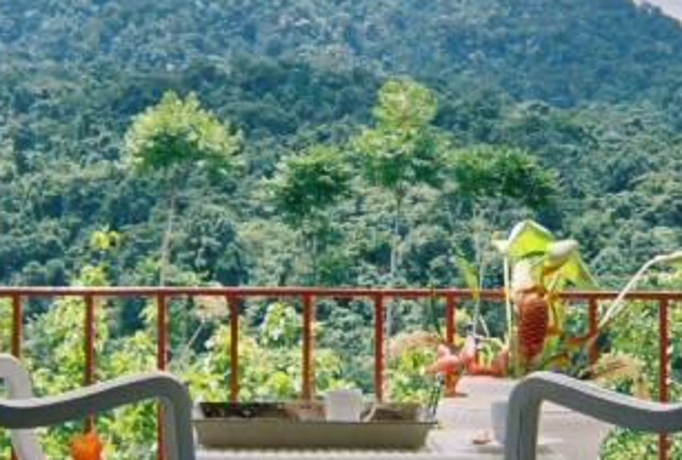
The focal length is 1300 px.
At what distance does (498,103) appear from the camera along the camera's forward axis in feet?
55.7

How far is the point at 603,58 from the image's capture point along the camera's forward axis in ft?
55.3

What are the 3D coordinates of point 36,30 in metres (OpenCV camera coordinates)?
(-4.30, -2.83, 18.31)

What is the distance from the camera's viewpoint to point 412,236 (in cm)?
1702

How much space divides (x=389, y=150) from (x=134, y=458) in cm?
849

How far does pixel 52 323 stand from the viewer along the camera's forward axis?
10332 millimetres

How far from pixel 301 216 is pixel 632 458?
224 inches

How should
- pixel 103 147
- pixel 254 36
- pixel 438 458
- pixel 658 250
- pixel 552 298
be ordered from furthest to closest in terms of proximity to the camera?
1. pixel 254 36
2. pixel 103 147
3. pixel 658 250
4. pixel 552 298
5. pixel 438 458

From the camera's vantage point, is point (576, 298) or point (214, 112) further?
point (214, 112)

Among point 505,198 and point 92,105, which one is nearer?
point 505,198

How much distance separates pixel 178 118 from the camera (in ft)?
48.1

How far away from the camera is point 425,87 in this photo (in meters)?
17.2

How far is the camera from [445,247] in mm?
16029

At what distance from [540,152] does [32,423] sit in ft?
44.2

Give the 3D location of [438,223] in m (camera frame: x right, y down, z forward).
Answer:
(1.26, -0.08, 16.85)

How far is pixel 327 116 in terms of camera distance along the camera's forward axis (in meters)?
17.1

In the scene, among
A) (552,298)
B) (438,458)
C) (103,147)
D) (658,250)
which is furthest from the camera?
(103,147)

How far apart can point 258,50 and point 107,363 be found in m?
9.23

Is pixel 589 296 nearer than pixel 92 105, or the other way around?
pixel 589 296

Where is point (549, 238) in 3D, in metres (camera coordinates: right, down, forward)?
(0.56, 0.02, 3.53)

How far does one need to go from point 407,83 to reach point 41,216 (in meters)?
5.70

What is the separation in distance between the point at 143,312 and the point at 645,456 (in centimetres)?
456

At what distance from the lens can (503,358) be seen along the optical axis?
3258 mm
